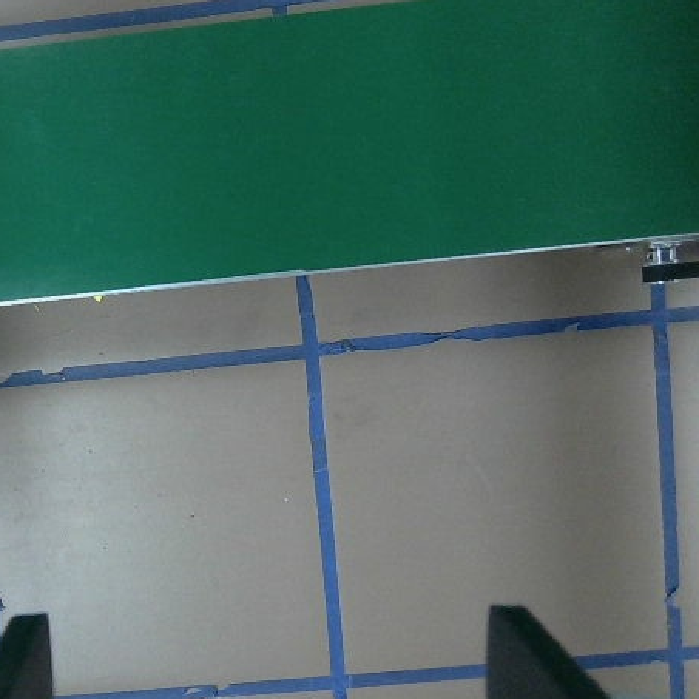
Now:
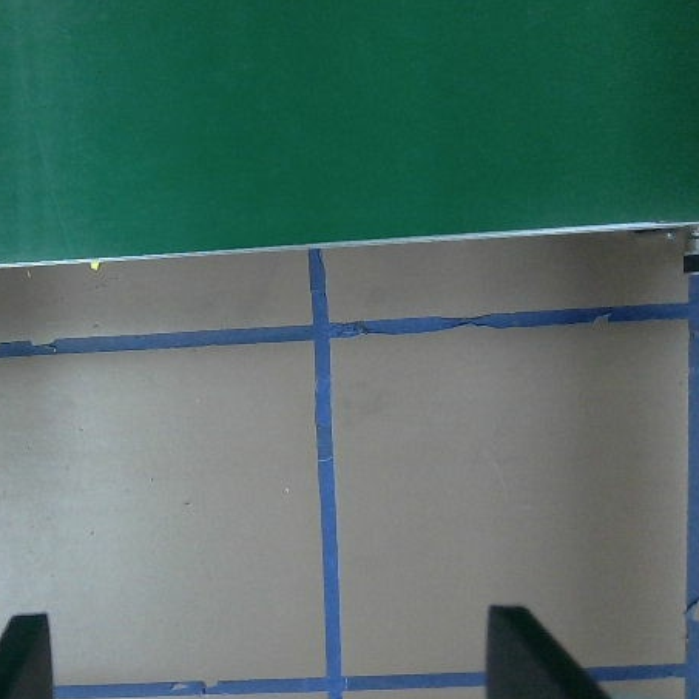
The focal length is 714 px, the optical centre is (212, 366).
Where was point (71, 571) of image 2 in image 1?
[86, 585]
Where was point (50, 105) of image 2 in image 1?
[53, 155]
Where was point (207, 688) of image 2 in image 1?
[219, 691]
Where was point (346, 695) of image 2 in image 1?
[350, 692]
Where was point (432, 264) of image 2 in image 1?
[411, 284]
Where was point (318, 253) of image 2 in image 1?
[305, 279]
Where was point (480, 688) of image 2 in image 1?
[478, 684]
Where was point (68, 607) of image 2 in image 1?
[85, 619]
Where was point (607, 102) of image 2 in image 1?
[560, 133]
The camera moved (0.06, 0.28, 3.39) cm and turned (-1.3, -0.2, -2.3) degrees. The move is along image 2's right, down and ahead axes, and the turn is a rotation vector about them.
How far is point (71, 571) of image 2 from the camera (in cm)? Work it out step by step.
In image 1: (86, 585)
Lens distortion: small
With the camera's turn undone = (86, 585) rotated by (1.3, 0.2, 2.3) degrees = (81, 562)
Shift in x = 81 − 71 = 10 px
Pixels from centre = 81 − 212 = -131 px
Depth = (focal length × move right − pixels from centre × move ahead) ÷ shift = (714 × 0.06 − (-131) × 3.39) ÷ 10 = (42.84 − (-444.09)) ÷ 10 = 486.93 ÷ 10 = 48.7 cm
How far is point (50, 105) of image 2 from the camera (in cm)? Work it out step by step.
In image 1: (53, 155)
Lens distortion: small
With the camera's turn undone = (53, 155) rotated by (1.3, 0.2, 2.3) degrees = (63, 131)
Shift in y = 131 − 105 = 26 px
Pixels from centre = 131 − 366 = -235 px
Depth = (focal length × move down − pixels from centre × move ahead) ÷ shift = (714 × 0.28 − (-235) × 3.39) ÷ 26 = (199.92 − (-796.65)) ÷ 26 = 996.57 ÷ 26 = 38.3 cm
